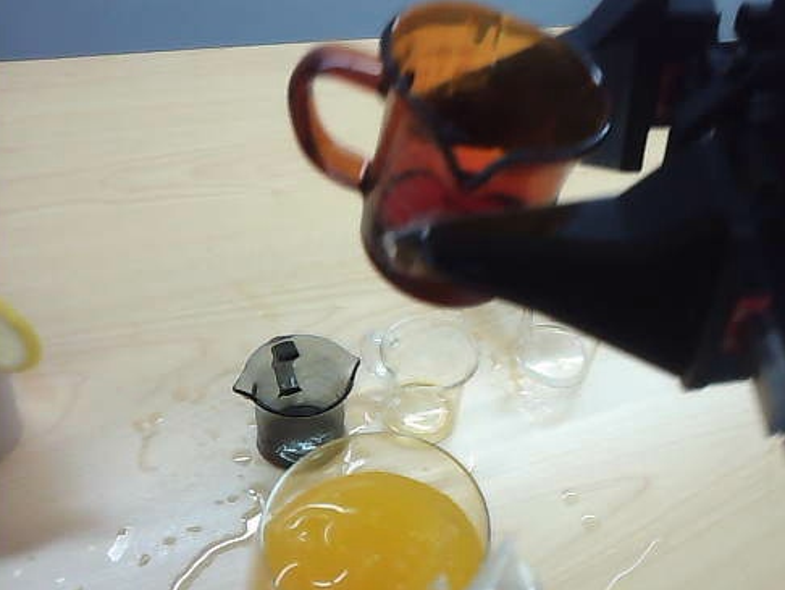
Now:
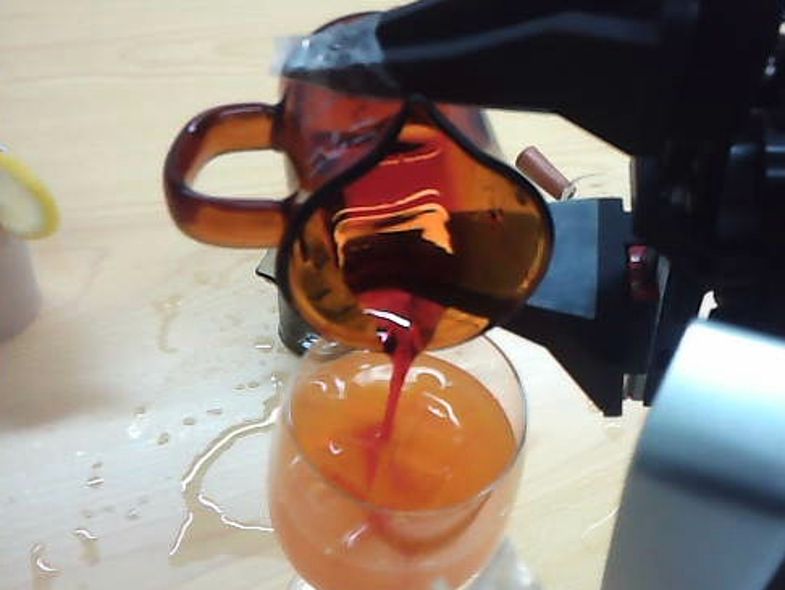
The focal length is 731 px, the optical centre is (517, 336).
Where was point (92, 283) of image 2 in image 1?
[73, 407]
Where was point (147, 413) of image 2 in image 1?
[128, 534]
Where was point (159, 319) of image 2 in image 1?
[138, 438]
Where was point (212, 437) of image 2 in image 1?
[192, 555]
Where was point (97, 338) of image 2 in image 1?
[78, 462]
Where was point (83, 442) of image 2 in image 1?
[63, 568]
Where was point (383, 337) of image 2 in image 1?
moved
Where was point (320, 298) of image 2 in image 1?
moved
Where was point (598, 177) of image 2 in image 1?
hidden
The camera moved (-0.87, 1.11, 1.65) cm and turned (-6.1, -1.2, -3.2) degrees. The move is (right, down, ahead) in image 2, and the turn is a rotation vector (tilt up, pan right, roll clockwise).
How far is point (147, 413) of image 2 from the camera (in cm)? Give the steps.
In image 1: (128, 534)
Lens distortion: small
Corrected for the turn = (128, 534) rotated by (6.1, 1.2, 3.2) degrees = (147, 430)
Shift in y = 430 - 413 = 17 px
Pixels from centre = 430 - 336 = 94 px
Depth = (focal length * move down - pixels from centre * move ahead) / shift = (731 * 1.11 - 94 * 1.65) / 17 = (811.41 - 155.1) / 17 = 656.31 / 17 = 38.6 cm
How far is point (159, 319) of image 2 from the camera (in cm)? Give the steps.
In image 1: (138, 438)
Lens distortion: small
Corrected for the turn = (138, 438) rotated by (6.1, 1.2, 3.2) degrees = (157, 338)
Shift in y = 338 - 319 = 19 px
Pixels from centre = 338 - 336 = 2 px
Depth = (focal length * move down - pixels from centre * move ahead) / shift = (731 * 1.11 - 2 * 1.65) / 19 = (811.41 - 3.3) / 19 = 808.11 / 19 = 42.5 cm
